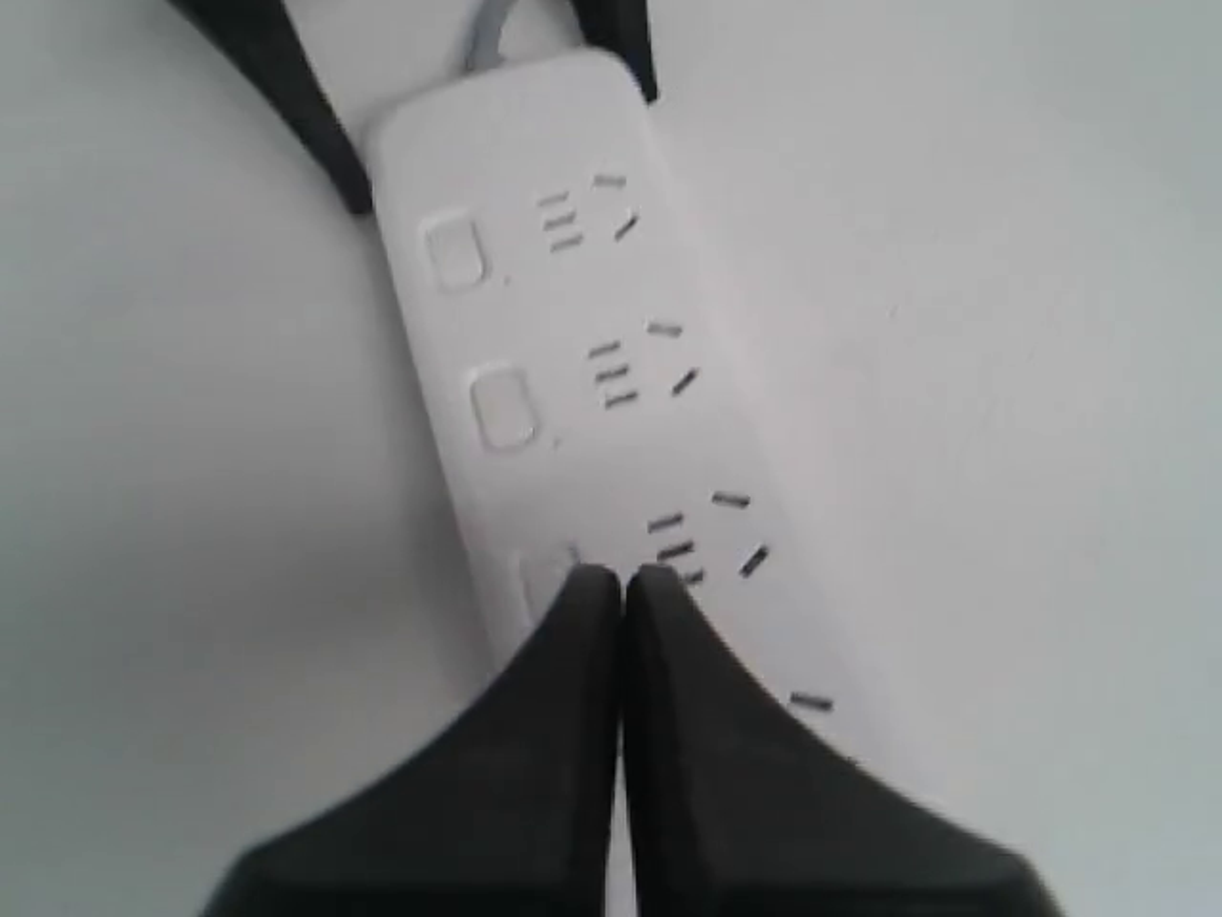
With axes x forward, y left, z up, give the vector in cm that goes from the camera to the switch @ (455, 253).
(21.6, 3.5, 3.8)

With axes x forward, y left, z up, give the vector in cm that goes from the camera to the power strip.
(19.8, 0.3, -0.1)

